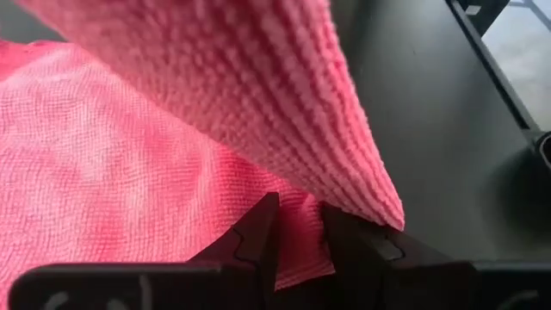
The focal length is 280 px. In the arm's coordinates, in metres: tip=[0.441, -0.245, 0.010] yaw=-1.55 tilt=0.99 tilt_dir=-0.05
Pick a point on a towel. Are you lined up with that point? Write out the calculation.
Towel: pixel (257, 77)
Going straight down, the gripper lands at: (303, 206)
Offset right in the image ≈ -0.021 m
Offset up in the image ≈ -0.008 m (measured in the arm's xy plane; from this camera angle, the point appears above the landing spot)
Image right, in the arm's axes = (cos(yaw), sin(yaw)) = (cos(-1.55), sin(-1.55)) = (0.021, -1.000)
Image up, in the arm's axes = (-sin(yaw), cos(yaw)) = (1.000, 0.021)
Move = offset right × image right + offset up × image up = -0.021 × (0.021, -1.000) + (-0.008) × (1.000, 0.021) = (-0.008, 0.021) m
Target = tip + move = (0.441, -0.245) + (-0.008, 0.021) = (0.433, -0.224) m
Distance to move = √((-0.008)² + 0.021²) = 0.022 m
Lined up (within 0.02 m)? 0.022 ≥ 0.02, so no
